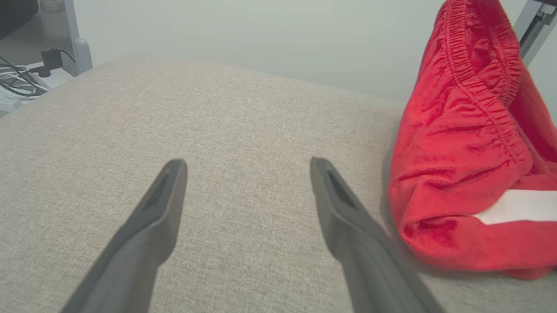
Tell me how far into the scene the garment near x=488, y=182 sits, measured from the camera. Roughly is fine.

230 mm

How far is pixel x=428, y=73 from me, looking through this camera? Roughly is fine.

280 mm

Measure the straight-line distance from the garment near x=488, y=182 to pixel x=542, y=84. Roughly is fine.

634 mm

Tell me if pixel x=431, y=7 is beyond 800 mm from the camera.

No

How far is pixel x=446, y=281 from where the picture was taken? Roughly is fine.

226 mm

